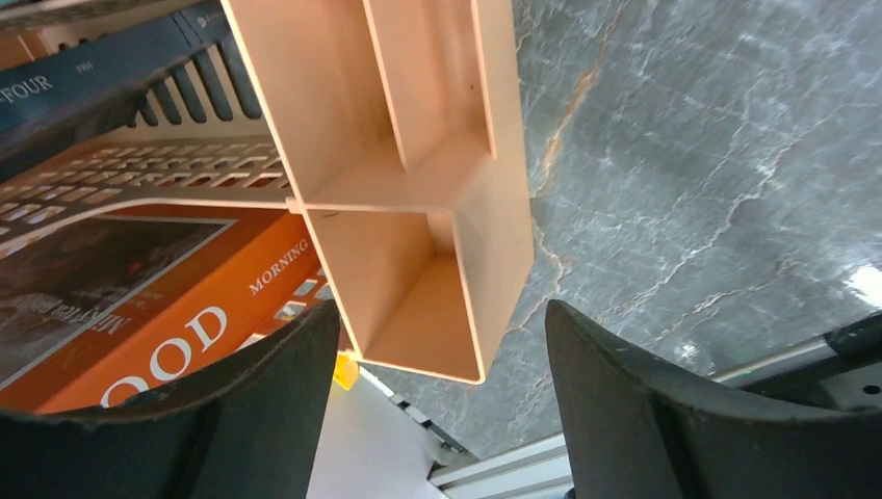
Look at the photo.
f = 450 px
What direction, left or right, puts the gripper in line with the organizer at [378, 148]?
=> left
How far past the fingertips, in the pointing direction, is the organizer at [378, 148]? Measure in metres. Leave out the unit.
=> 0.082
